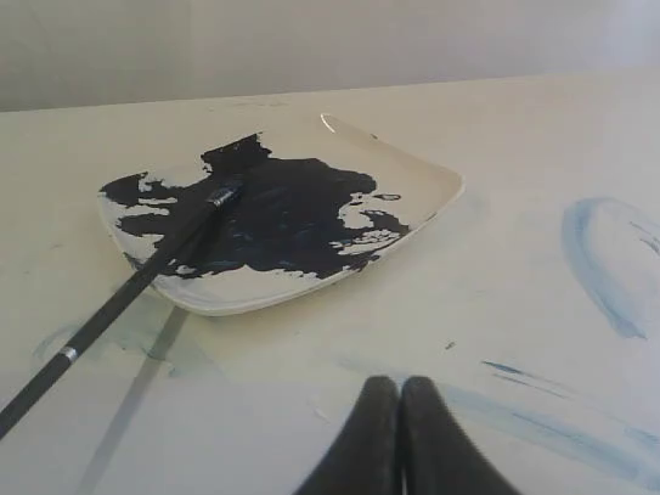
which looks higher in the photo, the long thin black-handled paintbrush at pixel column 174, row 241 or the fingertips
the long thin black-handled paintbrush at pixel column 174, row 241
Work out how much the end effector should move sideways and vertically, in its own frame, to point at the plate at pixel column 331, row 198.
left: 4.3 cm, then down: 4.6 cm
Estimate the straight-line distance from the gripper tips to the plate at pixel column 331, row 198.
37.9 cm
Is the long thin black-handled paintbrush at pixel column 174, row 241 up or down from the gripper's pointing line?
down
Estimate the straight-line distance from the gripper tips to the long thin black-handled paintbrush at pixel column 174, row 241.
37.5 cm
